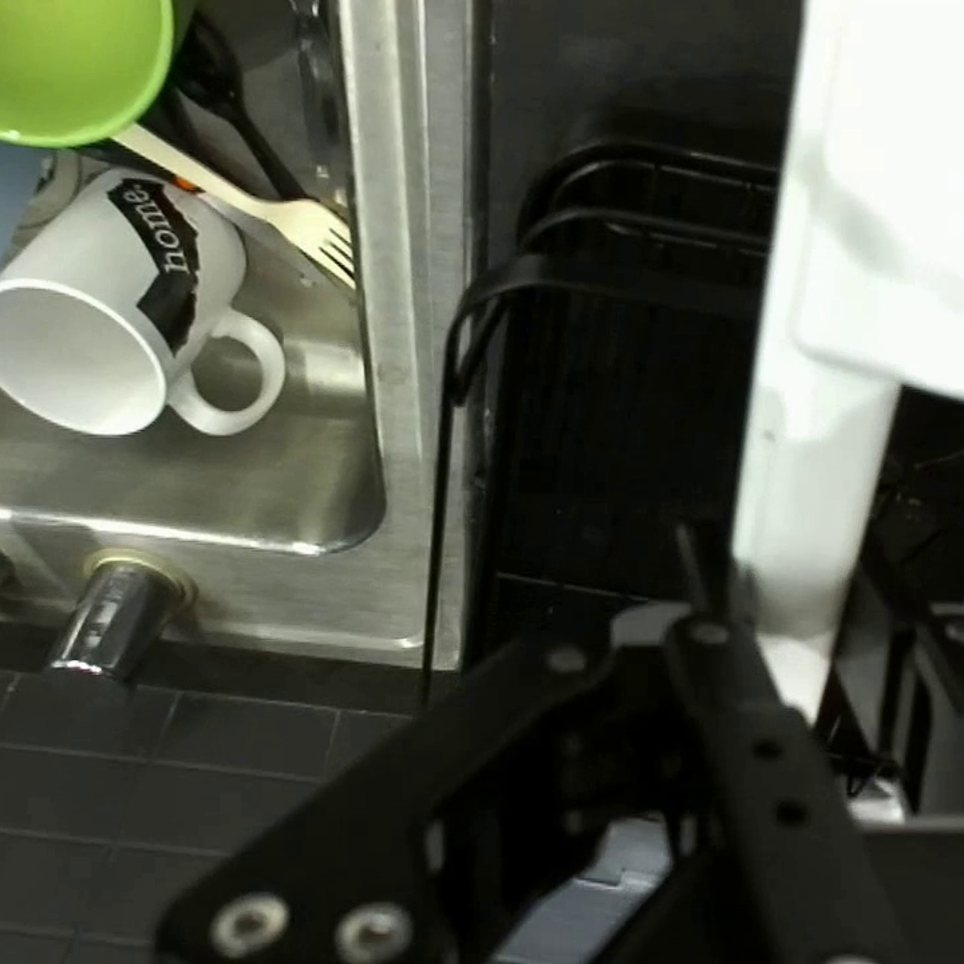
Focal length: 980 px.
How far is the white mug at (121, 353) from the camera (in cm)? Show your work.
Physical size ≈ 12.4 cm
Edge pixels: (54, 422), (238, 237)
Size in the image = √((238 − 54)² + (422 − 237)²) = 261 px
Depth = focal length × physical size ÷ size in the image = 980 × 12.4 ÷ 261 = 46.6 cm
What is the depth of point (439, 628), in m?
0.510
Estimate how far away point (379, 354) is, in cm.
38.2
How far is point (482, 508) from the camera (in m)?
0.380
